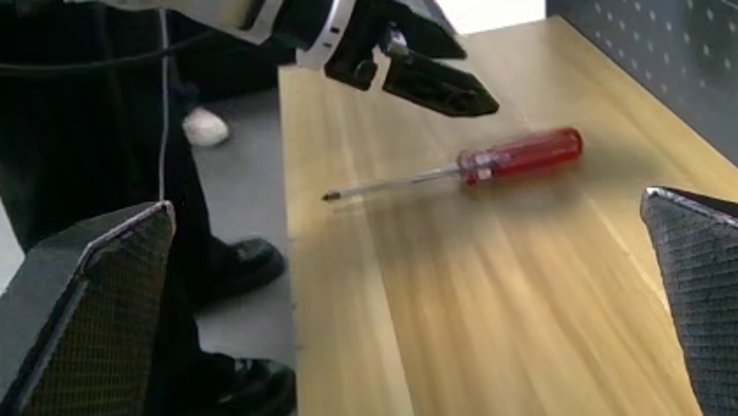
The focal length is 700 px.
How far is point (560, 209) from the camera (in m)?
0.453
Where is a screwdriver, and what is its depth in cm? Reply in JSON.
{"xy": [537, 151], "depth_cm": 48.6}
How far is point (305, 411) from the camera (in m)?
0.350
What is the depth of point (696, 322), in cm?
8.9
